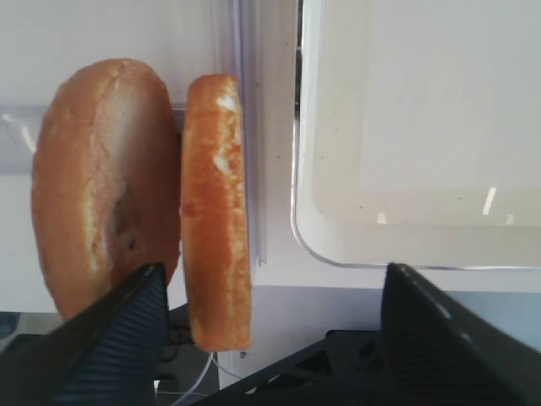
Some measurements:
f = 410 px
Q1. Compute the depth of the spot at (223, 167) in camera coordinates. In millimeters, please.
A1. 111 millimeters

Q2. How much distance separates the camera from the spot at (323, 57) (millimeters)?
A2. 180 millimeters

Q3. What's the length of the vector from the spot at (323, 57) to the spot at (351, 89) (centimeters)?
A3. 1.9 centimeters

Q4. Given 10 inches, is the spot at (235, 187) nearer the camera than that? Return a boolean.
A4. True

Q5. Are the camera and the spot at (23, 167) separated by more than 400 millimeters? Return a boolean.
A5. False

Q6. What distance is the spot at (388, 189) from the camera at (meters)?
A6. 0.209 meters

